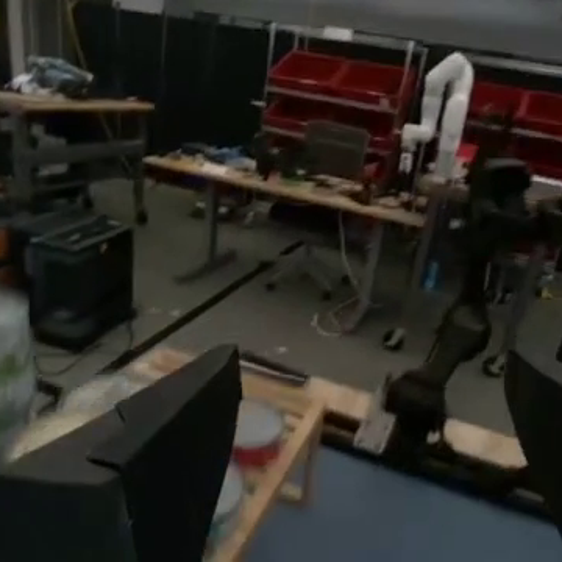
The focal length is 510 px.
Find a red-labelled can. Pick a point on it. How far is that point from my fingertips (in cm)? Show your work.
Where the fingertips would meet: pixel (379, 373), depth ≈ 11.0 cm
Red-labelled can: pixel (261, 420), depth ≈ 55.5 cm
Forward = object depth − fingertip depth = 55.5 − 11.0 = 44.5 cm
Right of the fingertips ≈ -8.8 cm
Down from the fingertips ≈ 13.0 cm
Straight-line distance = √(forward² + right² + down²) = √(44.5² + (-8.8)² + 13.0²) = 47.2 cm
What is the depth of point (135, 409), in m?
0.076
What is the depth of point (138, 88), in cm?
453.1
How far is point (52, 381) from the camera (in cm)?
217.0
